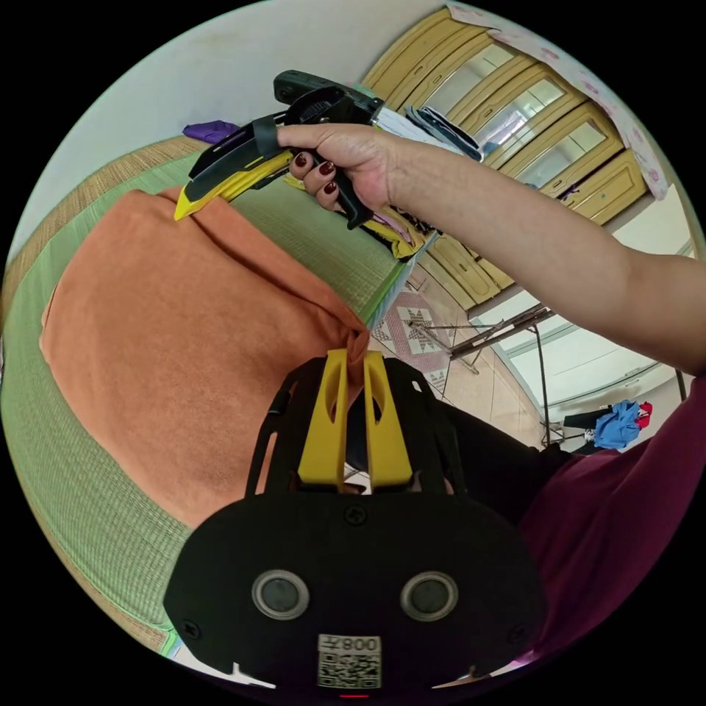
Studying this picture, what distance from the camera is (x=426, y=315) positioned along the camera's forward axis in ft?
6.99

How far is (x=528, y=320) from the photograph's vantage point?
124.3 centimetres

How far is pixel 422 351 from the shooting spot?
1932 mm

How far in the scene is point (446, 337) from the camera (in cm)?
215.5

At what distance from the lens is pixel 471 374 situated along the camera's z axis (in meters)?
2.23

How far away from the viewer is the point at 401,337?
1859mm

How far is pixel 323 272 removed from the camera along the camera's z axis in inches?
20.89

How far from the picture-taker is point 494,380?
8.167 feet

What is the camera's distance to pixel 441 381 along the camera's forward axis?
1936mm
